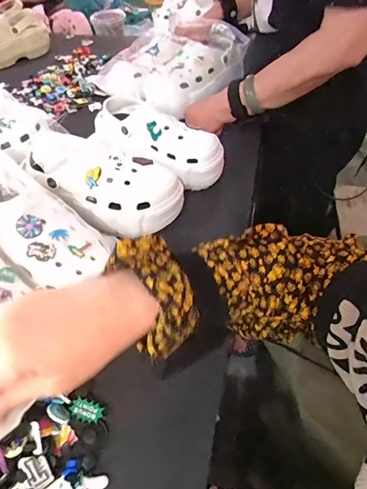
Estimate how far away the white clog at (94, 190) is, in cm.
52.6
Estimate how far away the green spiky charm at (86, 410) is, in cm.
36.1
